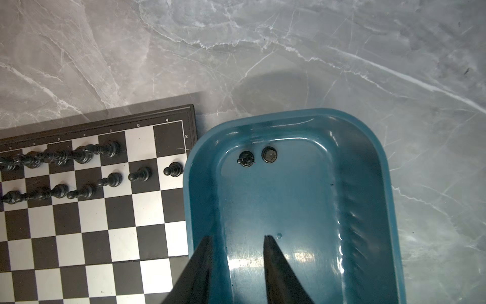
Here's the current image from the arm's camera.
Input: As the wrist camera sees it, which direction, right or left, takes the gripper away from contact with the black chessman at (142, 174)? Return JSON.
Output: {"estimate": "right"}
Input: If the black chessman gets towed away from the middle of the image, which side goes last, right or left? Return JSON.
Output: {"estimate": "right"}
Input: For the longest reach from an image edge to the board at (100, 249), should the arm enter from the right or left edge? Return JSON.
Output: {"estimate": "right"}
